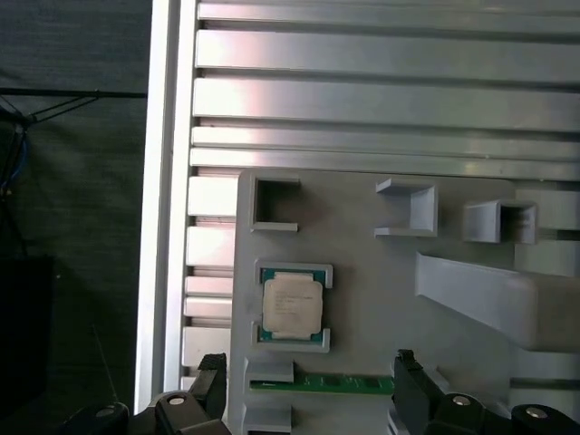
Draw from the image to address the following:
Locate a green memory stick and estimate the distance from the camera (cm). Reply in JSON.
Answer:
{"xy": [317, 383], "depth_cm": 26.0}

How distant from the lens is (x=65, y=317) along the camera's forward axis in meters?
1.122

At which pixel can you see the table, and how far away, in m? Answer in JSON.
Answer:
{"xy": [362, 119], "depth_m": 0.287}

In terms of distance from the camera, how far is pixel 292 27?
291 millimetres

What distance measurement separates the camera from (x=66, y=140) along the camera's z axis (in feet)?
3.780

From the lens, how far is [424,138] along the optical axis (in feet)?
0.941

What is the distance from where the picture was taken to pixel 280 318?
26.1 centimetres

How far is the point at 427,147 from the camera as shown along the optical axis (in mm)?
287

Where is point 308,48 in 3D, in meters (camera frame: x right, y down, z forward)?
(0.016, -0.139, 0.288)

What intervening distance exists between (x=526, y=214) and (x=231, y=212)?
0.696ft

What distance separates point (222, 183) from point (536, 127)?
0.255 metres

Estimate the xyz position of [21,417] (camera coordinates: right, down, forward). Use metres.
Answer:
(-0.838, 0.616, 1.119)

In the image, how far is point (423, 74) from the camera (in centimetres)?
28.7

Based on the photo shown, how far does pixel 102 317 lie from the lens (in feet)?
3.683

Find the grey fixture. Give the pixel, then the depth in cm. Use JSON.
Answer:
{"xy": [381, 300], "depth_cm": 27.7}

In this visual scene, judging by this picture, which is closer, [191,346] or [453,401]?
[453,401]

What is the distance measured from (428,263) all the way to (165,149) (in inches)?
8.67

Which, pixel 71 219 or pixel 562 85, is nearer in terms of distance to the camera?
pixel 562 85

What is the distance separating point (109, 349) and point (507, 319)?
1.224 m

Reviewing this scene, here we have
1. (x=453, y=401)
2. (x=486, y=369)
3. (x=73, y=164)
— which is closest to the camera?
(x=453, y=401)
